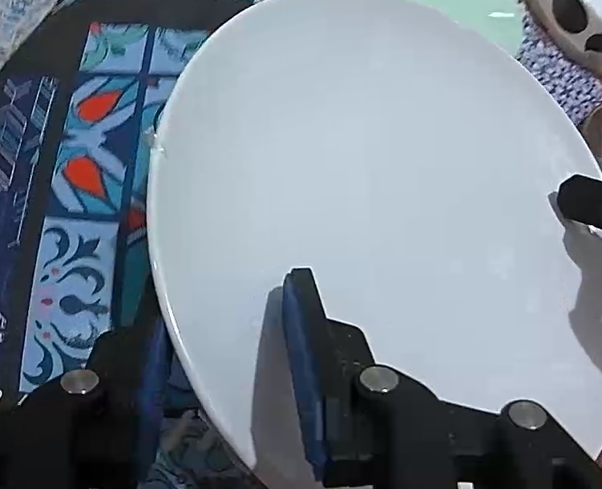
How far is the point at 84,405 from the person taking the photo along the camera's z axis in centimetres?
7.1

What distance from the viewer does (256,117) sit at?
14.2 centimetres

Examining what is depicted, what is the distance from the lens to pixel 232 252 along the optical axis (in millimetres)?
125

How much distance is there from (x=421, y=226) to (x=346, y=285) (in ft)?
0.127

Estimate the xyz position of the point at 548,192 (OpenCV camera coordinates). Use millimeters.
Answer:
(108, -18, 194)

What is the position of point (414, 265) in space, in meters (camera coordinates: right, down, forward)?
(0.037, 0.008, 0.159)

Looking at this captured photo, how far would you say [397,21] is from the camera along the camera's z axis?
17.7cm

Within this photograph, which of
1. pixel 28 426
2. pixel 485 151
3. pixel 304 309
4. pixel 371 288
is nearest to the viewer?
pixel 28 426

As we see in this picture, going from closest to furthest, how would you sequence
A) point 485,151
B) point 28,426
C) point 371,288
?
point 28,426
point 371,288
point 485,151

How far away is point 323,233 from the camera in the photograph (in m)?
0.147

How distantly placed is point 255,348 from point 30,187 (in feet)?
0.348

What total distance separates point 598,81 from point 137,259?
0.336 m

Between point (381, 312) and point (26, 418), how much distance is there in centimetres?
10.5

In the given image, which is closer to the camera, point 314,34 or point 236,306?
point 236,306

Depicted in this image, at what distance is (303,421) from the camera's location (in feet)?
0.277

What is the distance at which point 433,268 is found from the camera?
0.530 feet

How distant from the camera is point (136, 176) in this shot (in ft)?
0.562

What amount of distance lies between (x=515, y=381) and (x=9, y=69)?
0.234 metres

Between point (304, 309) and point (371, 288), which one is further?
point (371, 288)

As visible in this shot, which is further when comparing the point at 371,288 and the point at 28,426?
the point at 371,288

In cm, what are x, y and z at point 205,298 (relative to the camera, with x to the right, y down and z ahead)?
(-2.2, 1.3, 11.2)

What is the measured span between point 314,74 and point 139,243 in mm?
83

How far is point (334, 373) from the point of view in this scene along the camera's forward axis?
0.087 meters
